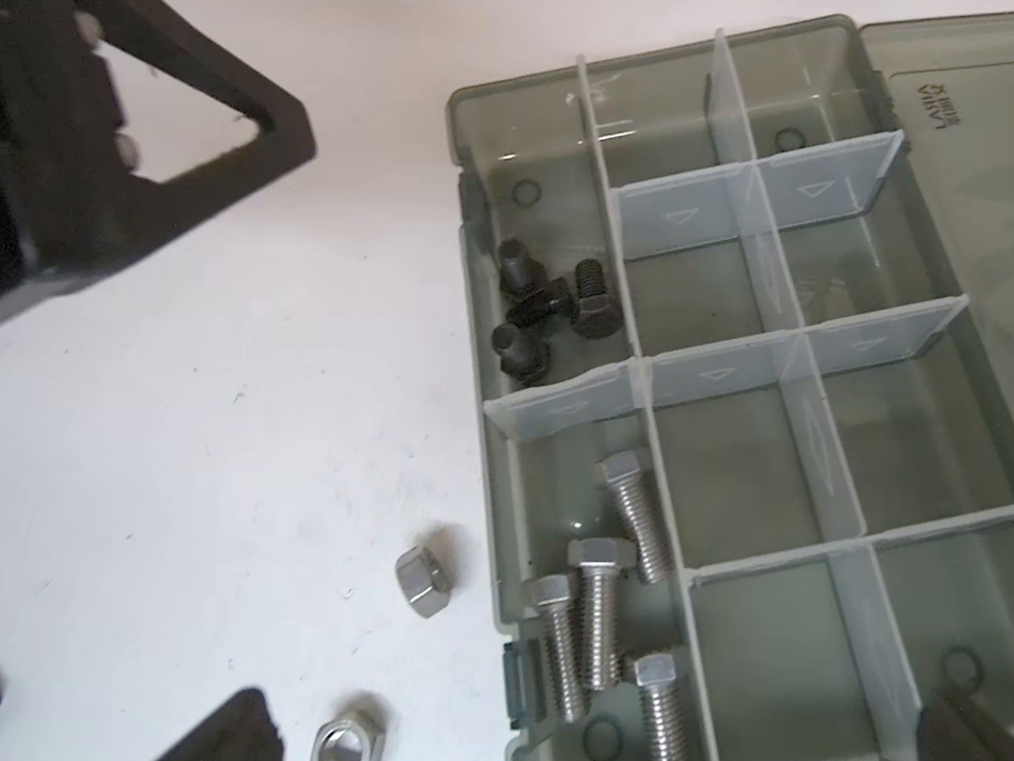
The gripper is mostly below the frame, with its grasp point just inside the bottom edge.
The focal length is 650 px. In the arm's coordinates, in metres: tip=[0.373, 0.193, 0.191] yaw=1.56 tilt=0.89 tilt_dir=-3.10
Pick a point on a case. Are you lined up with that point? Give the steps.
Case: pixel (954, 644)
Going straight down, the gripper lands at: (618, 689)
Error right in the picture ≈ 0.131 m
Error up in the picture ≈ 0.013 m
Picture right, in the arm's axes = (cos(yaw), sin(yaw)) = (cos(1.56), sin(1.56)) = (0.011, 1.000)
Picture up, in the arm's axes = (-sin(yaw), cos(yaw)) = (-1.000, 0.011)
Move = error right × picture right + error up × picture up = 0.131 × (0.011, 1.000) + 0.013 × (-1.000, 0.011) = (-0.012, 0.131) m
New position = tip + move = (0.373, 0.193) + (-0.012, 0.131) = (0.361, 0.324) m
Length of the move = √((-0.012)² + 0.131²) = 0.132 m
Lined up (within 0.02 m)? 0.132 ≥ 0.02, so no
